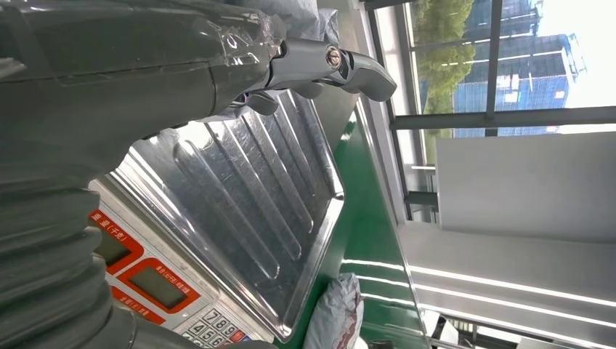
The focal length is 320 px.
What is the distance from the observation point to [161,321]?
0.838 feet
